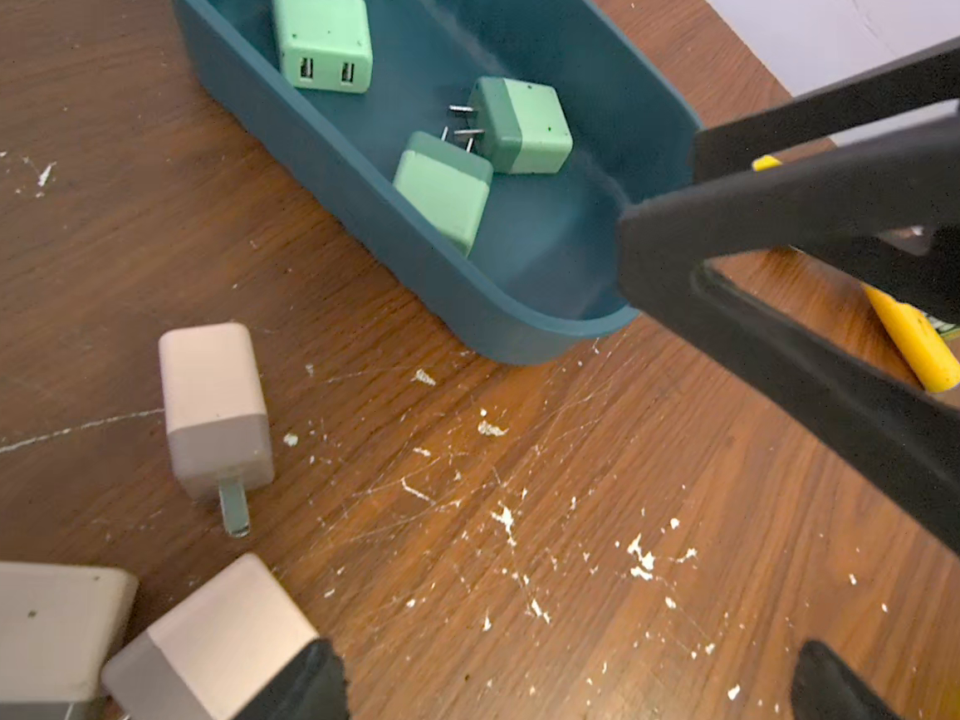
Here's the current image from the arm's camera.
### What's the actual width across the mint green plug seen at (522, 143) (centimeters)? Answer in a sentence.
Edge to edge, the mint green plug seen at (522, 143) spans 4.8 centimeters.

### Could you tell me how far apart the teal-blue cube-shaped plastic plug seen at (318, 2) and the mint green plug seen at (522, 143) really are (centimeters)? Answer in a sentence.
The Euclidean distance from the teal-blue cube-shaped plastic plug seen at (318, 2) to the mint green plug seen at (522, 143) measures 11.1 centimeters.

